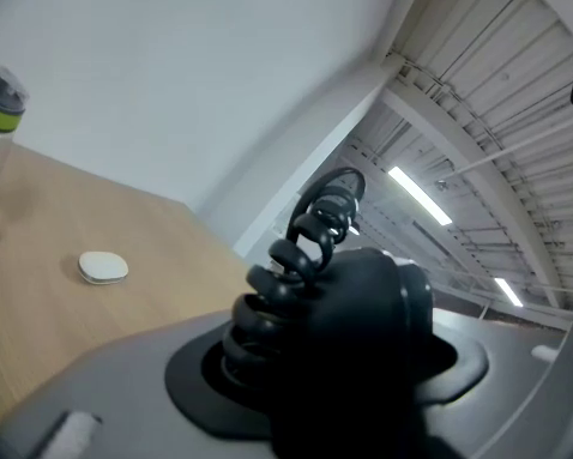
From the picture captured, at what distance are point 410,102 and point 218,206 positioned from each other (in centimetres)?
186.3

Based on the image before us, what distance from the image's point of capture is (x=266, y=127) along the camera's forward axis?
924mm

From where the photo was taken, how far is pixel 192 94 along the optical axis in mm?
455

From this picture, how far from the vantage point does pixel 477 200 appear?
65.34 inches

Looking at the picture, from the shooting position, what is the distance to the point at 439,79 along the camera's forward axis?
0.963 m

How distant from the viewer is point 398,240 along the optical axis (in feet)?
12.136

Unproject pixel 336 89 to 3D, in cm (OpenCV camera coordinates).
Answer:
(32.6, -103.8, 108.3)

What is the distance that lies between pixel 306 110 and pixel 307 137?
21.2cm

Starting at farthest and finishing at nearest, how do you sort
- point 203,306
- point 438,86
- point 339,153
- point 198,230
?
1. point 339,153
2. point 438,86
3. point 198,230
4. point 203,306

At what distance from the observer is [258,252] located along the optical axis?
1.798m

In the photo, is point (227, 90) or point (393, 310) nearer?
point (393, 310)

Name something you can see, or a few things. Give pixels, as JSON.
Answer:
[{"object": "telephone", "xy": [359, 369]}]

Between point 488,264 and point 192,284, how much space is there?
490.8 cm

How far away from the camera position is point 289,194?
142.7 centimetres

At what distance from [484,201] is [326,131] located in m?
2.486

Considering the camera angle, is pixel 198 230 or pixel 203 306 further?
pixel 198 230

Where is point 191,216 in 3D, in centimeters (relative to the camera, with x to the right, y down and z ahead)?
(-40.7, -5.2, 75.5)

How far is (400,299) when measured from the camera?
74 millimetres
